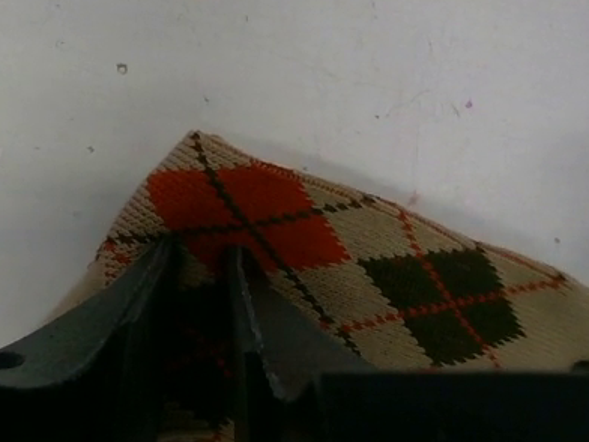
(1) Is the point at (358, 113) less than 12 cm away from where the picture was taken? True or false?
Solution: False
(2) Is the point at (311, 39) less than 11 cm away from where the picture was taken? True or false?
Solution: False
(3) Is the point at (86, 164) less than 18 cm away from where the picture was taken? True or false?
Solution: True
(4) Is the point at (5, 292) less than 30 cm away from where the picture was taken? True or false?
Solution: True
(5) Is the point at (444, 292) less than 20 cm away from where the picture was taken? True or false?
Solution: True
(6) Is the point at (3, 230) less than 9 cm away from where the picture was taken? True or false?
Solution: False
